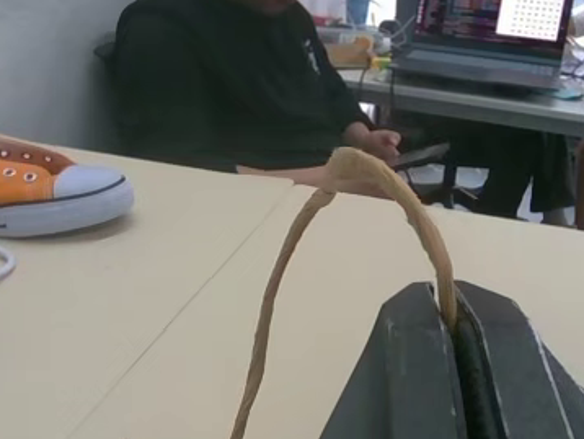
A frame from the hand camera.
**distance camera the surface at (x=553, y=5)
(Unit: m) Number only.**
1.210

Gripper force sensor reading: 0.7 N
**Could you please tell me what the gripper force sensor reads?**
It reads 0.7 N.

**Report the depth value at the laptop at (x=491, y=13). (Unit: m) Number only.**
1.265

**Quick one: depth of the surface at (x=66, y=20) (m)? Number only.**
0.934

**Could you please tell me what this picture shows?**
A dark gripper holds a tan, twisted cord over a pale tabletop, with an orange and white sneaker to the left and a seated person in the background.

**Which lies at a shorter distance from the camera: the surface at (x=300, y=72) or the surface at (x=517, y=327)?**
surface at (x=517, y=327)

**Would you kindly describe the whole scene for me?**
In the foreground, a dark gripper holds a looped, tan cord above a pale table, and part of an orange sneaker with a white toe is at the left. Behind the table, a person in a black top is sitting with a flat, dark object in hand. An open laptop with a lit screen stands on a desk in the background, among assorted clutter.

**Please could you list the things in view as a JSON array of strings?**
["gripper", "tan cord", "orange and white sneaker", "pale table", "seated person in a black top", "open laptop", "desk"]

